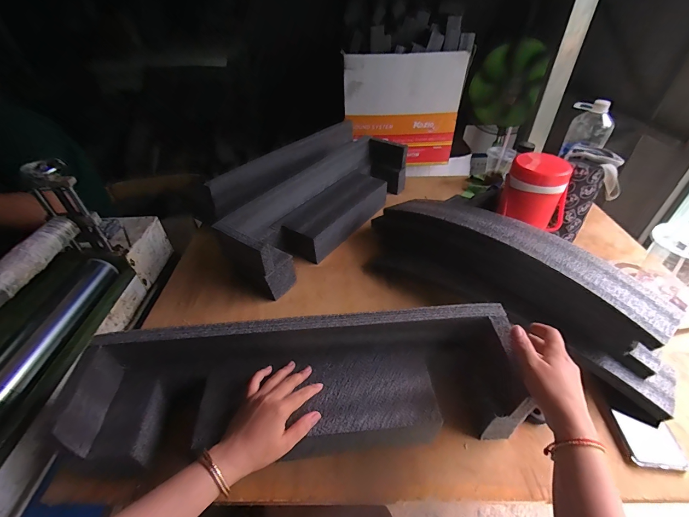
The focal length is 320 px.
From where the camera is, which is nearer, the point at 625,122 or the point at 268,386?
the point at 268,386

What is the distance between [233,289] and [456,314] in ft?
1.68

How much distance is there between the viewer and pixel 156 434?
0.50 m

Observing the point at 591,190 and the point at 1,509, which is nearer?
the point at 1,509

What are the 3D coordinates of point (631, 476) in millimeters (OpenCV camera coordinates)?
(416, 316, 470)

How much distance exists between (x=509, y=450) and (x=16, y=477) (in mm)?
736

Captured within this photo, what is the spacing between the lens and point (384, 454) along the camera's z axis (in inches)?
19.70

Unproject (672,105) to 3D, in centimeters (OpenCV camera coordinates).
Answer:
(113.4, -52.8, 111.9)

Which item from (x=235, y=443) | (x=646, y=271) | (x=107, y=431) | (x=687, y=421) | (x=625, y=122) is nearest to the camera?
(x=235, y=443)

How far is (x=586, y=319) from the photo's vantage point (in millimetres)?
543

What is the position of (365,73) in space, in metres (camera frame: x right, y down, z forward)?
(0.084, -0.733, 1.284)

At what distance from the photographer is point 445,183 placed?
1.16 meters

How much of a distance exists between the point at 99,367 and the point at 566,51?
1.62 m

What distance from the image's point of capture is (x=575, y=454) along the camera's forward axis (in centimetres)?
31.9

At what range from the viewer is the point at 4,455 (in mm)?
475

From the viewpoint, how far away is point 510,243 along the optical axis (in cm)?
61.6

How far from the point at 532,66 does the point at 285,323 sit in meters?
1.60

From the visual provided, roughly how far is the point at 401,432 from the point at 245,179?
2.389 ft

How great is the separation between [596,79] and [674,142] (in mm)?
381

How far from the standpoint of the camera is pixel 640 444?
501 millimetres

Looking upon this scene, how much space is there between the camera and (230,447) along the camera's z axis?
0.40 meters

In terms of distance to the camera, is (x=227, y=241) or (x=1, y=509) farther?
(x=227, y=241)

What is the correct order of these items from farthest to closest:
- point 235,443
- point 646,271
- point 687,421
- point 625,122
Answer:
point 625,122
point 646,271
point 687,421
point 235,443
